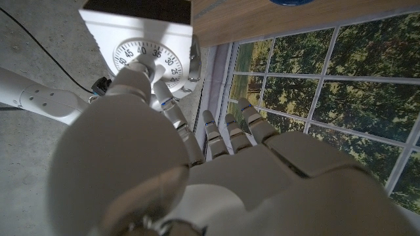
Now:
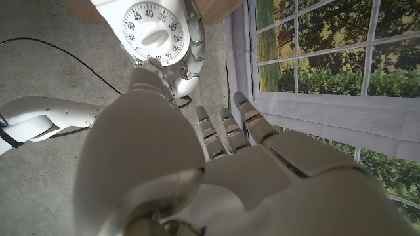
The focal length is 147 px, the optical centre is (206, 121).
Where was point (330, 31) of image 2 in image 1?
[286, 99]
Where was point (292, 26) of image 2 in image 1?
[261, 81]
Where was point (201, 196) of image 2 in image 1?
moved
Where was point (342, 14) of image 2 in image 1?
[295, 90]
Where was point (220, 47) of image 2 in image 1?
[201, 69]
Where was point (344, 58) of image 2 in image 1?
[291, 124]
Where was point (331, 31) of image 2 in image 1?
[286, 99]
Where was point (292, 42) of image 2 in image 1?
[258, 94]
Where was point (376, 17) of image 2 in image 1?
[315, 103]
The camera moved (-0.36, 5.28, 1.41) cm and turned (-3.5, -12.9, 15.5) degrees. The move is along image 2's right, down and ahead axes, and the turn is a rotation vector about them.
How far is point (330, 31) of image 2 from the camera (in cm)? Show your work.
Same point in image 1: (286, 99)
Lens distortion: small, but non-square pixels can throw off triangulation
Estimated depth: about 44.1 cm
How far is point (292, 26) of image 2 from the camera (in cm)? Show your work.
Same point in image 1: (261, 81)
Lens distortion: small, but non-square pixels can throw off triangulation
Estimated depth: about 53.2 cm
